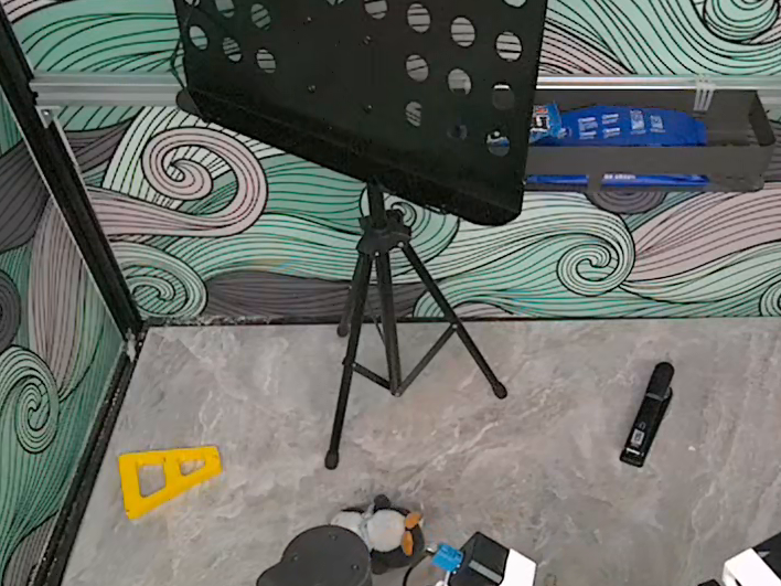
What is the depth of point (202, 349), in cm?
120.4
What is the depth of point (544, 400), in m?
1.143
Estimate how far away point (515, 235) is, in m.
1.163
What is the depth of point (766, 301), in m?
1.258
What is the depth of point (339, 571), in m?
0.500
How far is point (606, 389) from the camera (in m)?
1.153
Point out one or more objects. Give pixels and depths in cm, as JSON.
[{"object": "yellow plastic triangle frame", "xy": [154, 479], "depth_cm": 103.7}, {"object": "black stapler", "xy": [660, 387], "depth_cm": 108.6}]
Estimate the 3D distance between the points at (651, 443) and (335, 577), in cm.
67.0
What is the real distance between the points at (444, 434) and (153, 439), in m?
0.396
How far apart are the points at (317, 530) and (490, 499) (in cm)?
52.6
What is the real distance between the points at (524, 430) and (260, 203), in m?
0.486
